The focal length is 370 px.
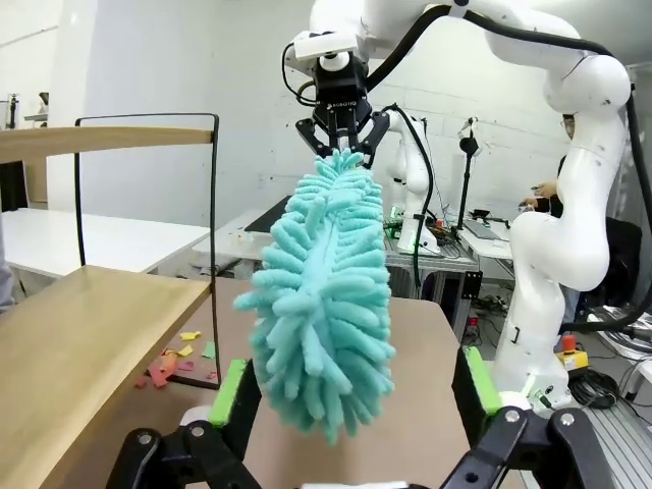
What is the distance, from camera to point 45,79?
2435 millimetres

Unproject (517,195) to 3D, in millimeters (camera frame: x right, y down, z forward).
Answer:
(1752, -509, 3086)

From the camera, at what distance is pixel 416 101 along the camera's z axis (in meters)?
2.908

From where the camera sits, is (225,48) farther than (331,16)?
Yes

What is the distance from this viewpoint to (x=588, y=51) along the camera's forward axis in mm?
455

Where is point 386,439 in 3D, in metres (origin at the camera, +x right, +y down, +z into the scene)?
(0.074, 0.236, 0.415)

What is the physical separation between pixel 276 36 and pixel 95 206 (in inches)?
83.57

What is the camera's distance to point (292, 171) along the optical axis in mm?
3165

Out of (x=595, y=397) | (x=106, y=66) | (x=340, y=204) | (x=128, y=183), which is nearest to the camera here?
(x=340, y=204)

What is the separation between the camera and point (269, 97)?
297.5cm

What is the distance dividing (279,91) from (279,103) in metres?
0.109

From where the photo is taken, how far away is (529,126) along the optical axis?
9.538 feet

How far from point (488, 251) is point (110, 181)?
6.760 ft

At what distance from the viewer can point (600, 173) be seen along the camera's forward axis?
0.525m

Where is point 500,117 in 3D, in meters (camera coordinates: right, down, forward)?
(1.543, -1.180, 2.899)

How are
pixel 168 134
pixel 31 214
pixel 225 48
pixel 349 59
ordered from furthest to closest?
pixel 225 48 > pixel 31 214 > pixel 349 59 > pixel 168 134

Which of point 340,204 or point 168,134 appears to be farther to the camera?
point 168,134

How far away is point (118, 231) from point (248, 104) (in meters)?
2.189

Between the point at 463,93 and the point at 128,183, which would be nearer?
the point at 128,183

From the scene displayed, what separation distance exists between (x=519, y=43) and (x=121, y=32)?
1948 mm

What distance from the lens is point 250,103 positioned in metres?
2.992

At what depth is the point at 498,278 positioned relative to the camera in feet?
11.887

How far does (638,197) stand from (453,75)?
84.82 inches
